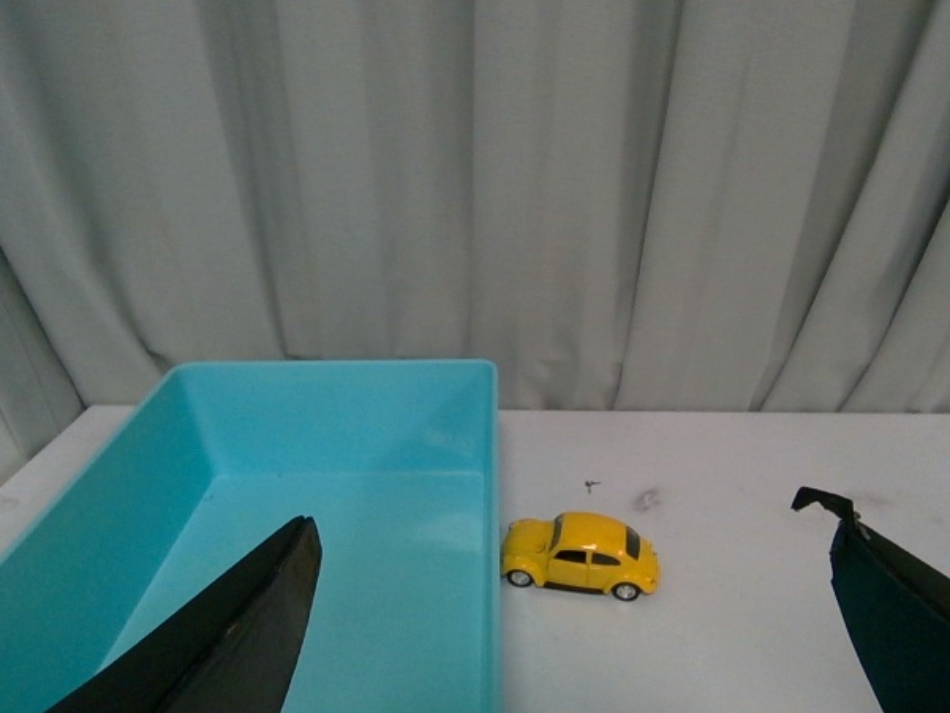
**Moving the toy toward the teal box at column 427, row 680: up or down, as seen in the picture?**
down

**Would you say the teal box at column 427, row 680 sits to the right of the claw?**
No

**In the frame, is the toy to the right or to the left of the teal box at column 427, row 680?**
right

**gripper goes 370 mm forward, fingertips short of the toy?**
No

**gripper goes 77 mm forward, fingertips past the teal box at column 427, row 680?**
No

